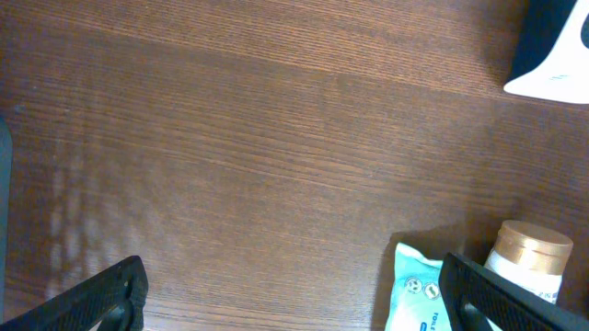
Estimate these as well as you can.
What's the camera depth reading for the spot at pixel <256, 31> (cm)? 27.2 centimeters, roughly.
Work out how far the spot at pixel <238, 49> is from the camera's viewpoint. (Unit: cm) Approximately 27.4 centimeters.
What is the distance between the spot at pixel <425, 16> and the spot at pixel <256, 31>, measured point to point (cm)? About 15.4 centimeters.
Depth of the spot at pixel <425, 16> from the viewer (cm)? Close to 26.8 centimeters.
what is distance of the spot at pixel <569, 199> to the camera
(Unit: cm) The camera is 28.3 centimeters from the spot at pixel <569, 199>.
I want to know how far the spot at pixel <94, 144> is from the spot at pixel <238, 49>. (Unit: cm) approx 16.7 centimeters
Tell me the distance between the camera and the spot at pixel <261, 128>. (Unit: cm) Approximately 28.1 centimeters.
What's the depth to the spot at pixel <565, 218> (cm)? Maybe 28.5 centimeters.
